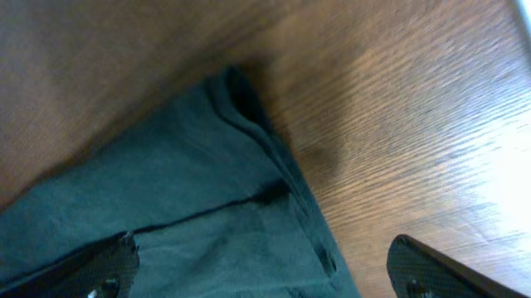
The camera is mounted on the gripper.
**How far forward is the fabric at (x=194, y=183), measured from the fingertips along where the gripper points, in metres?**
Roughly 0.07 metres ahead of the tips.

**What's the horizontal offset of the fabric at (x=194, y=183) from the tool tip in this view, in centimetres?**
It's 4 centimetres left.

